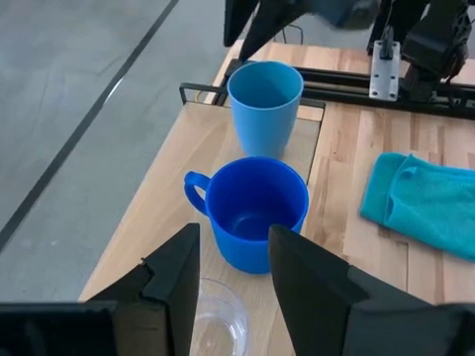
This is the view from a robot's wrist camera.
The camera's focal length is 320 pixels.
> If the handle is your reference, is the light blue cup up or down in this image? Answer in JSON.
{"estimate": "up"}
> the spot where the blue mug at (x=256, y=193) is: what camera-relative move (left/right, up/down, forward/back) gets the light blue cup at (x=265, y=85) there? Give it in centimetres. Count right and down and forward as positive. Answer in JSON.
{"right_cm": -1.8, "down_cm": 12.4, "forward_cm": -5.0}
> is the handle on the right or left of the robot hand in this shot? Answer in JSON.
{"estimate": "left"}
